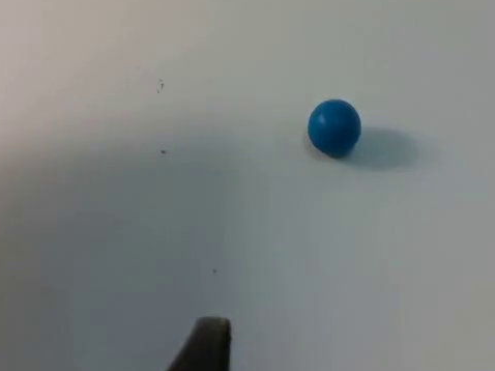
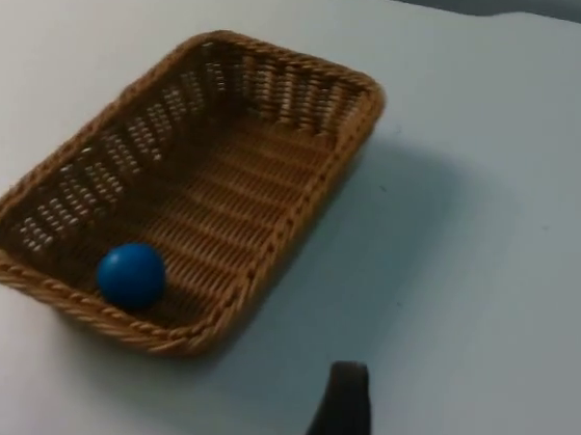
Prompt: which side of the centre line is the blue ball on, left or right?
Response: Left.

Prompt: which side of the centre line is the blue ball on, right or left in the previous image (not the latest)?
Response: Right.

